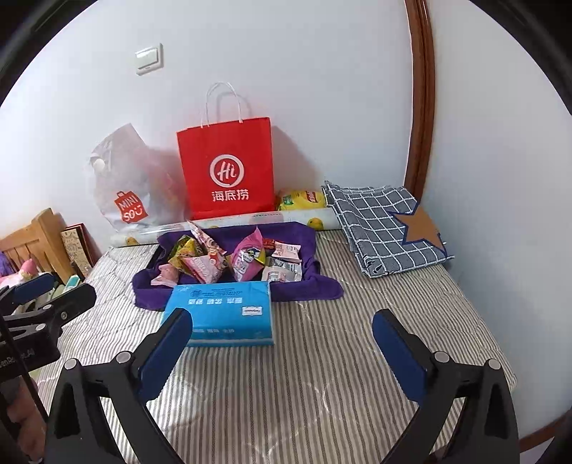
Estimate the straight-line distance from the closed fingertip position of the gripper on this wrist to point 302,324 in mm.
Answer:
213

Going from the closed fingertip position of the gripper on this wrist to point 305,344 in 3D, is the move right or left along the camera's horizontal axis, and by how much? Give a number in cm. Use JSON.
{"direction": "right", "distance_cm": 3.1}

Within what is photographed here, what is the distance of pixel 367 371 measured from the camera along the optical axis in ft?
0.815

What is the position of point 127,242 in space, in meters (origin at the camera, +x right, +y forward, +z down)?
(-0.421, 0.493, -0.017)

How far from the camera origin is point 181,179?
1.938 ft

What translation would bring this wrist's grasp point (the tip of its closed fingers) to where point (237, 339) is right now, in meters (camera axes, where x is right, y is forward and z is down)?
(-0.063, 0.147, 0.087)

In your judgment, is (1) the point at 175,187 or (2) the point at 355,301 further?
(1) the point at 175,187

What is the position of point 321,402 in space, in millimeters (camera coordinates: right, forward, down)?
(47, 221, 190)

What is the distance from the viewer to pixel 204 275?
359 mm

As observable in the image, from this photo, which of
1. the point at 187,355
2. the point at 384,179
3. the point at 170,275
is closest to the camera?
the point at 187,355

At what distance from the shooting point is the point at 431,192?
1.856 ft

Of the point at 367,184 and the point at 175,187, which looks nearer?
the point at 175,187

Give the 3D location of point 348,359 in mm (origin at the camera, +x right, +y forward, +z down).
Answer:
(91, 268, 154)

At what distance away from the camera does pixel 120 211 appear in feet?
1.572

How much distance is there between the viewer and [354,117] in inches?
20.63

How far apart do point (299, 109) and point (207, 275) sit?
47.9 cm

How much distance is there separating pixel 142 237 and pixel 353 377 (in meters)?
0.561

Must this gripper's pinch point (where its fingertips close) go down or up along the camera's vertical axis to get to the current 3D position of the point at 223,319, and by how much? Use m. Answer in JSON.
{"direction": "down", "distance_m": 0.054}

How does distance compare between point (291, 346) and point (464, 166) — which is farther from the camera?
point (464, 166)

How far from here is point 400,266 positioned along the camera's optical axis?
1.286 ft

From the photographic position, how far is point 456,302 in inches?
12.91

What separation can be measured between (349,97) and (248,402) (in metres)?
0.703

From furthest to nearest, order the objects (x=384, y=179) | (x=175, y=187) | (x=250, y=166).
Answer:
(x=384, y=179), (x=175, y=187), (x=250, y=166)

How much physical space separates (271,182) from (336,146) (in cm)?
23.8

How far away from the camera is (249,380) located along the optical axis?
0.813 ft

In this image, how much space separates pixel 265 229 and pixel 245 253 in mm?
146

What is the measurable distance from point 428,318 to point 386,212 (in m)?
0.309
